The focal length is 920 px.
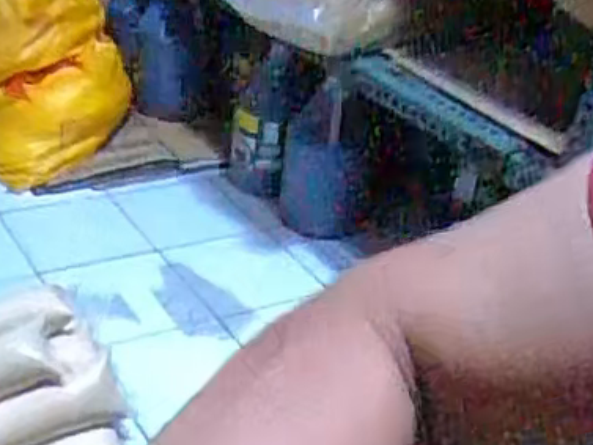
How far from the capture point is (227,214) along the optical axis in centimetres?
160.8

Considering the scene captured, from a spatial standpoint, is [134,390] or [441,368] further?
[134,390]

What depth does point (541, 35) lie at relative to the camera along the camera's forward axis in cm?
101.7

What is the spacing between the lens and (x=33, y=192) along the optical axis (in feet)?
5.193

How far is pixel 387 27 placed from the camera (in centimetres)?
130.7

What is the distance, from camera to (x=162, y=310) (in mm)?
1333

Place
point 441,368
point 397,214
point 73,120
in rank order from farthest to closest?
point 73,120 → point 397,214 → point 441,368

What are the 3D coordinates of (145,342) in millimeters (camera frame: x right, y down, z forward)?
(-212, 168, 1279)

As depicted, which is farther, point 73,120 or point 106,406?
point 73,120

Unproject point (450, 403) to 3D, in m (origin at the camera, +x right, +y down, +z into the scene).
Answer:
(0.048, 0.057, 0.291)

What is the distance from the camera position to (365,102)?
1333mm

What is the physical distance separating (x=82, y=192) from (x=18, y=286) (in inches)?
14.02

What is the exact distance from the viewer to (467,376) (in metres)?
0.291

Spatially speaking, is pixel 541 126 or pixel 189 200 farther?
pixel 189 200

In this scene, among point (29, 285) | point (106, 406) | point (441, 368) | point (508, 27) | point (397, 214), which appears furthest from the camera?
point (397, 214)

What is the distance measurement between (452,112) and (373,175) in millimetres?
306

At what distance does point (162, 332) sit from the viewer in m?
1.288

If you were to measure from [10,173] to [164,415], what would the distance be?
0.536 meters

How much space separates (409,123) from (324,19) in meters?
0.222

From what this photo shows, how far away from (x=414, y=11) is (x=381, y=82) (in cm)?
10.5

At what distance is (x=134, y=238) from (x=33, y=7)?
0.507m

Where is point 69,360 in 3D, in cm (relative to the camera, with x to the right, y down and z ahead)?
(-19.9, 12.2, 79.4)

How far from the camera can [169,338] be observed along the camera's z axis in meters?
1.295
